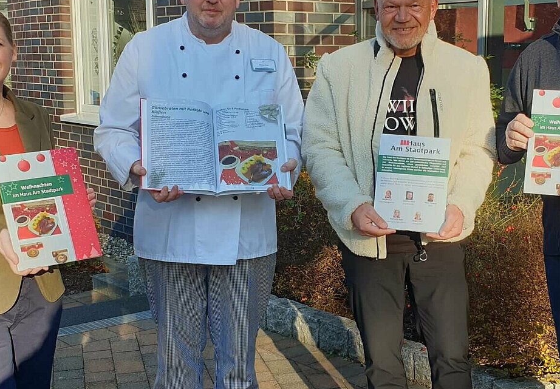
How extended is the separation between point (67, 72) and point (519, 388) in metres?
6.51

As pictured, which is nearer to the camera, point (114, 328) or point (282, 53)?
point (282, 53)

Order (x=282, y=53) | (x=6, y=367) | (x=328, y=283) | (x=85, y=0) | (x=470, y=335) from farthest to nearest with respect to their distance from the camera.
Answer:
(x=85, y=0) > (x=328, y=283) > (x=470, y=335) > (x=282, y=53) > (x=6, y=367)

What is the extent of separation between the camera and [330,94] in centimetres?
305

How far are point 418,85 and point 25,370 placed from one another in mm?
1795

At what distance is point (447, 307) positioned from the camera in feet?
9.61

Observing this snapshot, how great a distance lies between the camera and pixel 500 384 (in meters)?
3.90

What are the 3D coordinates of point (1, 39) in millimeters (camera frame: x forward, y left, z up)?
(2703, 983, 549)

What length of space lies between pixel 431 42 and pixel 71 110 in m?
6.62

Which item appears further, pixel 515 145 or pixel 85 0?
pixel 85 0

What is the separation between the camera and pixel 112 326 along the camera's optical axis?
5.57 m

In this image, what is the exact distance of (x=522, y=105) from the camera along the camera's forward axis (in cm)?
292

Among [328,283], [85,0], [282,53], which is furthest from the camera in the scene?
[85,0]

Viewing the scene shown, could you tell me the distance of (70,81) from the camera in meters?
8.74

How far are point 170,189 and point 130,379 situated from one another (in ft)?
6.92

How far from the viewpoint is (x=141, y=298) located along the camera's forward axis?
639 cm

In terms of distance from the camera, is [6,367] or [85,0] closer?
[6,367]

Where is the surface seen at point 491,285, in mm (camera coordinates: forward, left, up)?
(4216, -1162, -500)

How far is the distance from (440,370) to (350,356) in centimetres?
179

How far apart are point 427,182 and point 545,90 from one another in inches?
20.6

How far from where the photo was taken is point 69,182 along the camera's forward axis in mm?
2686

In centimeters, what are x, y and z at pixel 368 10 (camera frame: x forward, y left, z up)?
(640, -74, 155)

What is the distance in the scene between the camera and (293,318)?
5102mm
